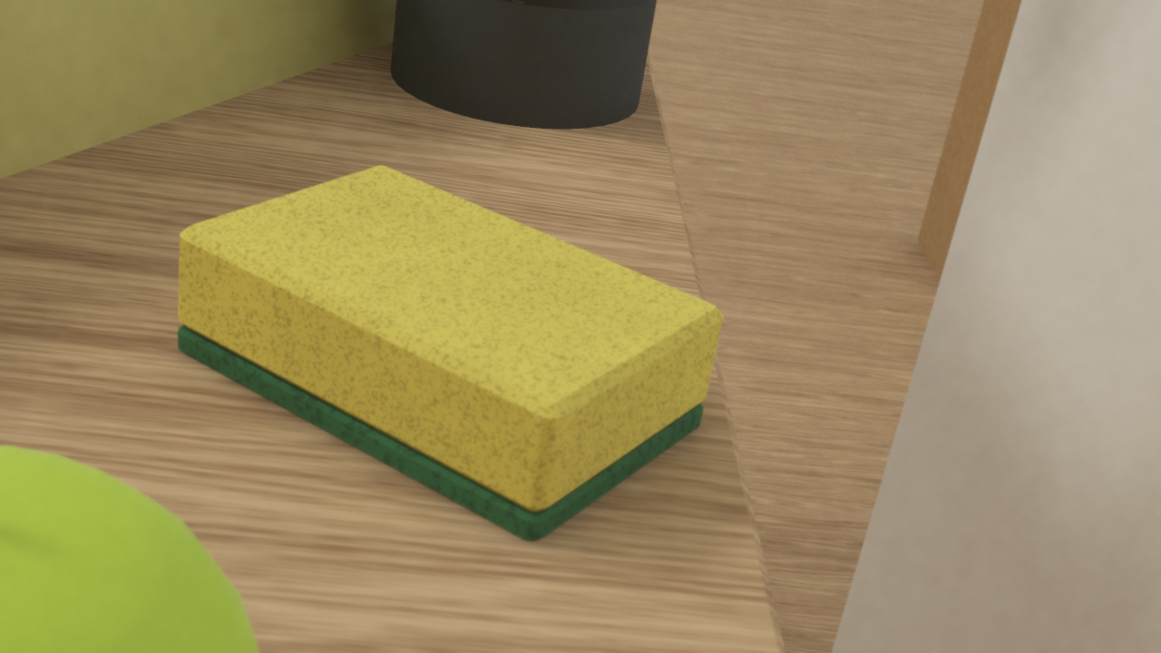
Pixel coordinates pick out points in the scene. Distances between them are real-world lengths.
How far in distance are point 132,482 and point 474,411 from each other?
0.210 feet

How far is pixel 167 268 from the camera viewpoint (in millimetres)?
336

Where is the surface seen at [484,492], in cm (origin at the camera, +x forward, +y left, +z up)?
(26.2, 1.8, -3.1)

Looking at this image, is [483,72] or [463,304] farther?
[483,72]

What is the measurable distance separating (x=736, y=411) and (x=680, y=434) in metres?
1.534

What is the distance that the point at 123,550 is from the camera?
14.8 centimetres

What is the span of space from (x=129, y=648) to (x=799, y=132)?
2.810 metres

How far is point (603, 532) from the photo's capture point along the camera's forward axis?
26.7 centimetres

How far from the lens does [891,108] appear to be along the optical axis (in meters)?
3.123

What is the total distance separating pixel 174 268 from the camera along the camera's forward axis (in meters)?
0.336

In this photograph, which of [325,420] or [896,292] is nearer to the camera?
[325,420]

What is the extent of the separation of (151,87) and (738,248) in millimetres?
1926

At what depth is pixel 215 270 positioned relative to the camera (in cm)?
28.6

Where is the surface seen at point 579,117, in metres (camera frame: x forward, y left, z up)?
(0.466, 0.000, 0.069)

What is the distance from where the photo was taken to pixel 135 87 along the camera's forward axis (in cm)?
40.3

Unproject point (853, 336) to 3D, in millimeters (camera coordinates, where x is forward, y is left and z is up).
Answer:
(2068, -398, -14)

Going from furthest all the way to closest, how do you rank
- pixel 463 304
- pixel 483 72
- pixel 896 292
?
pixel 896 292 > pixel 483 72 > pixel 463 304

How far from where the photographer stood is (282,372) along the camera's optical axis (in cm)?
28.4

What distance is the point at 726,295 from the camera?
2.129m

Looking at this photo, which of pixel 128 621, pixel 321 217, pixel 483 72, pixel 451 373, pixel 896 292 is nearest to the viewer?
pixel 128 621

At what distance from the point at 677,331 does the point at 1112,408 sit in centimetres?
67.0

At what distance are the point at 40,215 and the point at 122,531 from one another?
224mm
